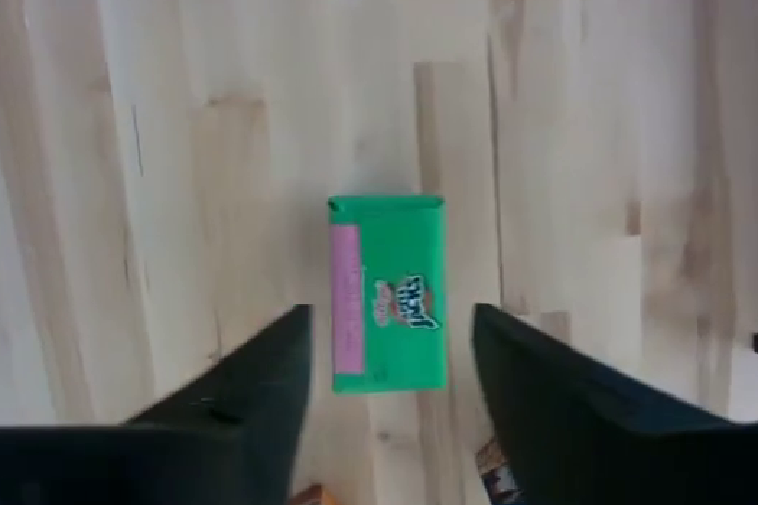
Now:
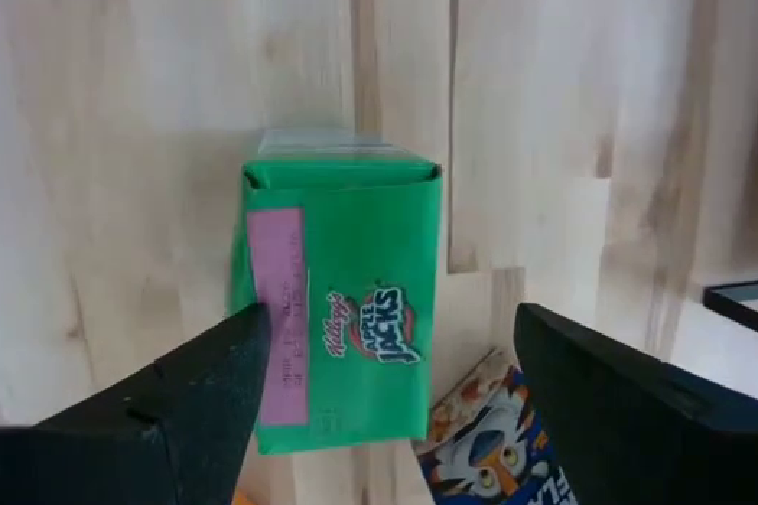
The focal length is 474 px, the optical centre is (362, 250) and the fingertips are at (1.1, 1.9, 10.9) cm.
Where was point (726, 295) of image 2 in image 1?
out of view
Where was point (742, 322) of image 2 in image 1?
out of view
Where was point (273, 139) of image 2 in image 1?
[354, 193]
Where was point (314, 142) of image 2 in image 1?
[381, 193]
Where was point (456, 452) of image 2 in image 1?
[507, 473]
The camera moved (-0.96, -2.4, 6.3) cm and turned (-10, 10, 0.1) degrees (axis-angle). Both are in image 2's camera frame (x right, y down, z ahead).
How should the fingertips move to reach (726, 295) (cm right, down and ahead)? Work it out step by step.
Match in image 1: out of view, so can't triangulate
Depth by eye ~ 26.1 cm
Right of the camera ~ 20.4 cm
Down from the camera ~ 2.5 cm
From the fingertips = (right, down, depth) - fingertips = (20.4, 2.5, 26.1) - (1.1, 1.9, 10.9) = (19.3, 0.6, 15.2) cm
Between the fingers? no
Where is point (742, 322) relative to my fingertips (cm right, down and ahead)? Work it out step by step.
Match in image 1: out of view, so can't triangulate
Depth by eye ~ 24.9 cm
Right of the camera ~ 20.3 cm
Down from the camera ~ 3.9 cm
From the fingertips = (right, down, depth) - fingertips = (20.3, 3.9, 24.9) - (1.1, 1.9, 10.9) = (19.2, 2.0, 14.0) cm
Between the fingers? no
